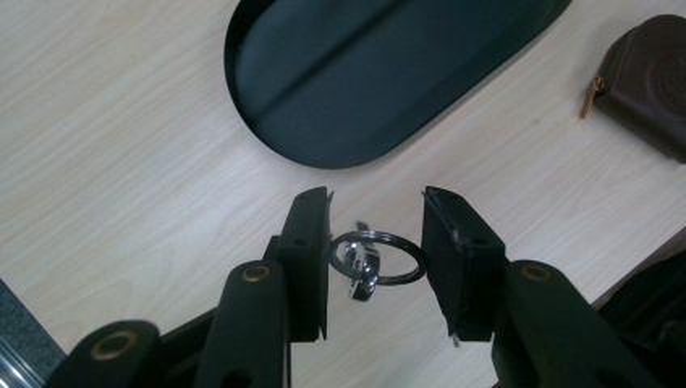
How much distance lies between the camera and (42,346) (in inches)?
10.50

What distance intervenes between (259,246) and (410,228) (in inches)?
4.70

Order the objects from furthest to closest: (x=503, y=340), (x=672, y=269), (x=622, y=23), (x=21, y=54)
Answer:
(x=672, y=269), (x=622, y=23), (x=21, y=54), (x=503, y=340)

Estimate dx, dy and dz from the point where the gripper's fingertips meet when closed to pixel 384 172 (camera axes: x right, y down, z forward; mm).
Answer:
(23, -23, 166)

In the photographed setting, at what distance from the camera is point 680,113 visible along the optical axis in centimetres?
26.4

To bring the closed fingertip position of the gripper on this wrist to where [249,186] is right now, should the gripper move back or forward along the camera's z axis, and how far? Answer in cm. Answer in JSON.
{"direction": "forward", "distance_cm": 16.0}

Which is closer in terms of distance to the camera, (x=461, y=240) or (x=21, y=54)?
(x=461, y=240)

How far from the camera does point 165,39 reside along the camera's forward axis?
0.27 metres

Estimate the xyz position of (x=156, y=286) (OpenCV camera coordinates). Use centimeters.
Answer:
(-14.3, 7.2, 26.9)

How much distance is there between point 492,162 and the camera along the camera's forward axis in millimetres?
283

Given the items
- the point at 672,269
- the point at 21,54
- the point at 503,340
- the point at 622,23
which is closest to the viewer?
the point at 503,340

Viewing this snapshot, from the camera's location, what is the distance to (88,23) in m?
0.27

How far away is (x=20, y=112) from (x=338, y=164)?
244 millimetres

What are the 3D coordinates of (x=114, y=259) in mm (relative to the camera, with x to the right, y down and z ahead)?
(-175, 51, 267)

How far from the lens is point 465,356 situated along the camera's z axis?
28.4 cm

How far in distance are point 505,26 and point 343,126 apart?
6.10 inches

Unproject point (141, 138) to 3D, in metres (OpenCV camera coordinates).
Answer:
(-0.154, -0.042, 0.268)

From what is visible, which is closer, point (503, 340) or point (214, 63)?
point (503, 340)

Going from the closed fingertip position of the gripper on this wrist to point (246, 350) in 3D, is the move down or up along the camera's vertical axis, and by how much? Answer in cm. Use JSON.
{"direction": "down", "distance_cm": 1.7}

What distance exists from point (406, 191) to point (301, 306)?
215mm

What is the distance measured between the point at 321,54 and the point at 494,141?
0.509 feet

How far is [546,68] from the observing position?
285 mm

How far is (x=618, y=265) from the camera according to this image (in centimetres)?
29.1

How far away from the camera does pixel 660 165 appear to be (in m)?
0.29

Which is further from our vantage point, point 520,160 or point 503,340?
point 520,160

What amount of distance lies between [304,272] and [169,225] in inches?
9.15

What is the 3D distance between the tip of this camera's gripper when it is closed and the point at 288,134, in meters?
0.18
